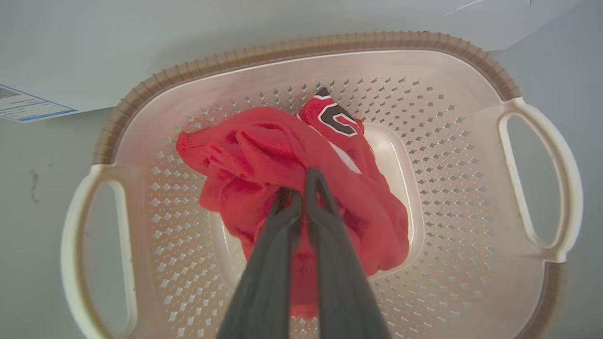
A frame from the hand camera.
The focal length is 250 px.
From the lens, the surface at (77, 258) is about 12.0cm away.
The depth of the surface at (402, 78) is 21.5cm.
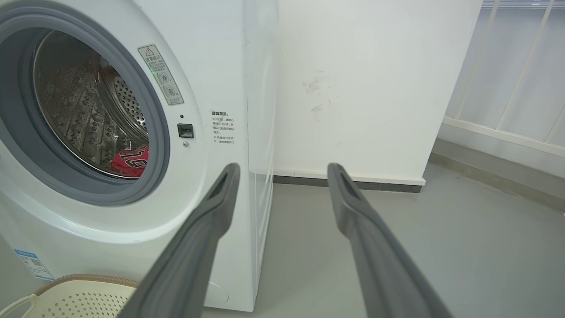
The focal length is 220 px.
From the lens, the surface at (105, 154) is about 65.4cm away.
The depth of the surface at (332, 48) is 81.5cm.
